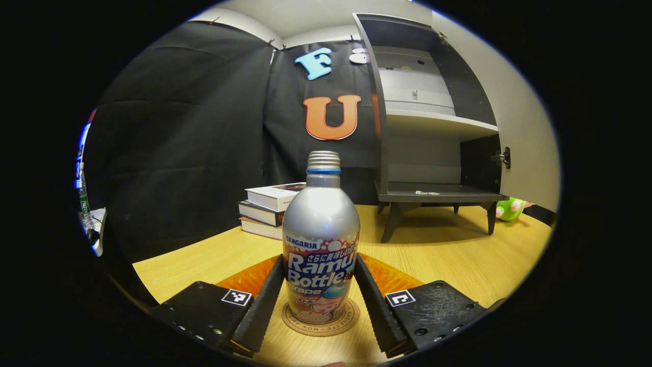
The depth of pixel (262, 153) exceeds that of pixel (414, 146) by 31 cm.
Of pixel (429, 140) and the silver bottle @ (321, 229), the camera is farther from pixel (429, 140).
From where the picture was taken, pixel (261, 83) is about 73 cm away.
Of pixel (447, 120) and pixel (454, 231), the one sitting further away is pixel (454, 231).
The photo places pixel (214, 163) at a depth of 63 cm.
